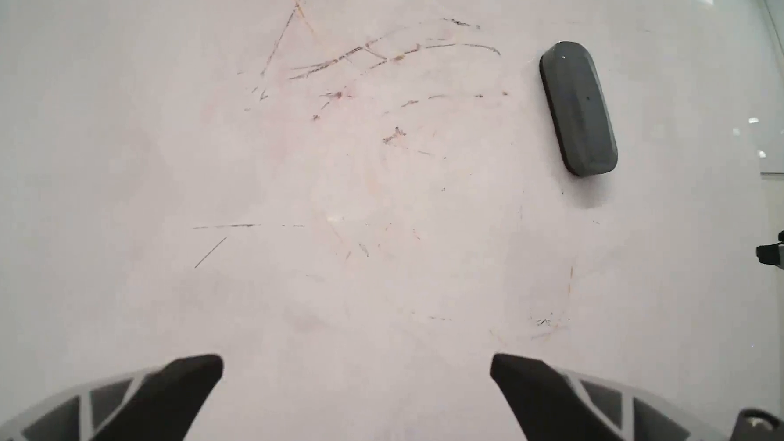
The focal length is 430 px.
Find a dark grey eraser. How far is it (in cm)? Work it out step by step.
Position in the image: (569, 76)
Opposite edges: (560, 42), (595, 174)
Span in the image = √((595 - 560)² + (174 - 42)²) = 137 px
Real span ≈ 12.4 cm
Depth = focal length · real span / span in the image = 430 · 12.4 / 137 = 38.9 cm
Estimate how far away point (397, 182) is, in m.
0.311
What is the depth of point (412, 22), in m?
0.329
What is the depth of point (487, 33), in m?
0.360
